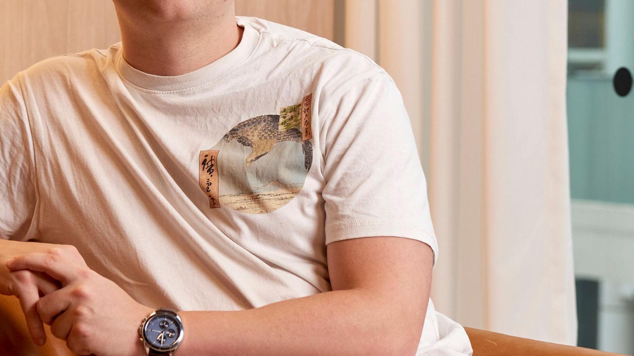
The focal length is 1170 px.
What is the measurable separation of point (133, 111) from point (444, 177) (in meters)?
1.09

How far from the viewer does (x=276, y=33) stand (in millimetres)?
1742

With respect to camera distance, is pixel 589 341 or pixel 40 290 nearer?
pixel 40 290

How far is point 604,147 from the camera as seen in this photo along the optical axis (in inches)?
117

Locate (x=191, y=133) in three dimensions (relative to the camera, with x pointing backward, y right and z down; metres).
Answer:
(-1.62, -0.18, -0.06)

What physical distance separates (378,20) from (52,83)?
1.26 metres

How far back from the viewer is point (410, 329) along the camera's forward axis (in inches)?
57.5

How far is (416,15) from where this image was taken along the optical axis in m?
2.68

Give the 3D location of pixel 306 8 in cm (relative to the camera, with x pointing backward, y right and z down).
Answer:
(-286, -3, -41)

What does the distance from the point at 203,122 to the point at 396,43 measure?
1.13 m

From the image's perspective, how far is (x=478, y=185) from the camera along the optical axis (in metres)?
2.57

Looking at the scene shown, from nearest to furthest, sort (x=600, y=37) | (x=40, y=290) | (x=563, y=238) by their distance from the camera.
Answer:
(x=40, y=290) < (x=563, y=238) < (x=600, y=37)

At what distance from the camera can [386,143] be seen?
1.58 m

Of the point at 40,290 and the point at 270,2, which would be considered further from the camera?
the point at 270,2

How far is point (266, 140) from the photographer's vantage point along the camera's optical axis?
1.60m

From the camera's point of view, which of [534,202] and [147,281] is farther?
[534,202]

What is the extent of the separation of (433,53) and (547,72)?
10.9 inches

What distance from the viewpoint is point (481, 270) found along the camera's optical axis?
2506 millimetres

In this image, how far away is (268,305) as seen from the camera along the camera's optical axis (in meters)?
1.45

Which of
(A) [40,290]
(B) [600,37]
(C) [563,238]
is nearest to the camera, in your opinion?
(A) [40,290]

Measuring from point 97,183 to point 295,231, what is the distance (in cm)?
29

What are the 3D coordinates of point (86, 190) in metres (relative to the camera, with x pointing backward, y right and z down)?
(-1.64, -0.33, 0.02)

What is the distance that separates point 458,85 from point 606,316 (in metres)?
0.78
